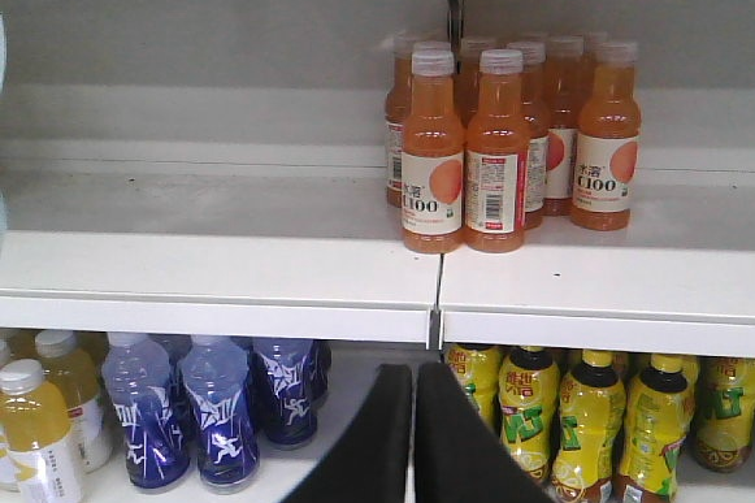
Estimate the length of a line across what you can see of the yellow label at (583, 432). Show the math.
Actual size ≈ 5.4 cm
Edges: (562, 429), (614, 438)
Size in pixels = √((614 - 562)² + (438 - 429)²) = 53 px
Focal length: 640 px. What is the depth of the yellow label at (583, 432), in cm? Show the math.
Depth = focal length × actual size / size in pixels = 640 × 5.4 / 53 = 65.2 cm
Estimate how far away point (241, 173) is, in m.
0.888
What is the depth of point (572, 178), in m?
0.729
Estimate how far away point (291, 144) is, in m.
0.872
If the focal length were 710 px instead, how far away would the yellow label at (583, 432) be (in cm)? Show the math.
Depth = focal length × actual size / size in pixels = 710 × 5.4 / 53 = 72.3 cm
